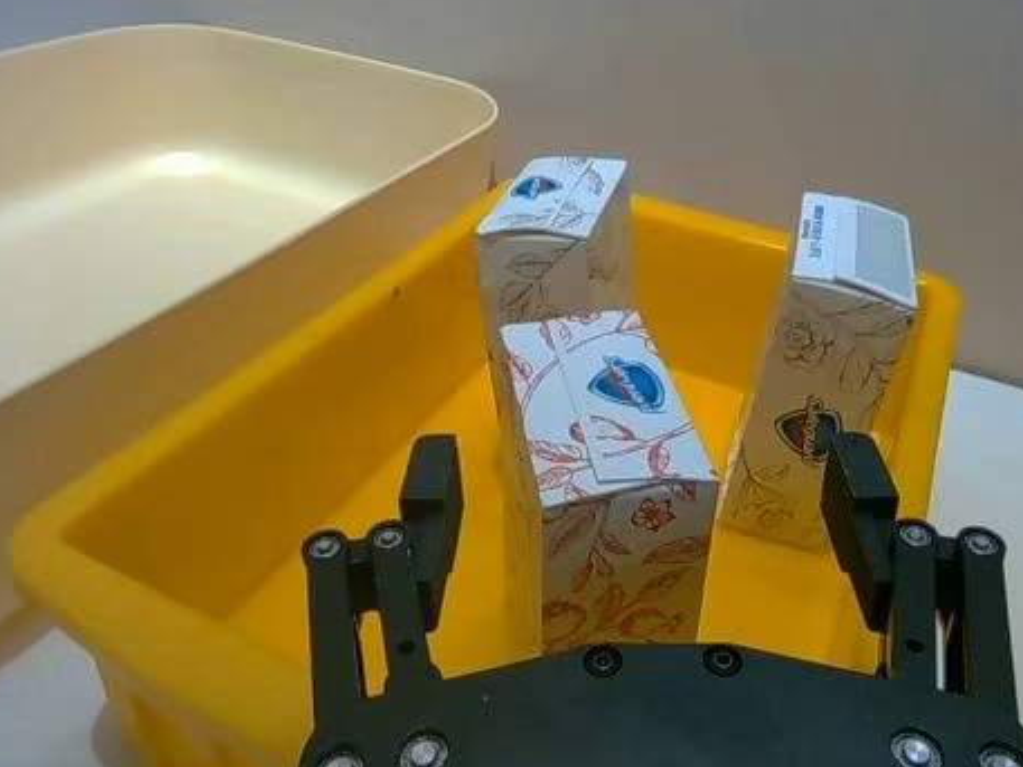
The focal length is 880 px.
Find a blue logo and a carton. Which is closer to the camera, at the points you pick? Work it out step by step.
Blue logo: at (627, 385), depth ≈ 19.0 cm
Carton: at (847, 298), depth ≈ 24.0 cm
Depths: 19.0 < 24.0
Answer: blue logo
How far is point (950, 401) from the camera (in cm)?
37.7
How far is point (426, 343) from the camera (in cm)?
31.5
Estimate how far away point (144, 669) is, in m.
0.160
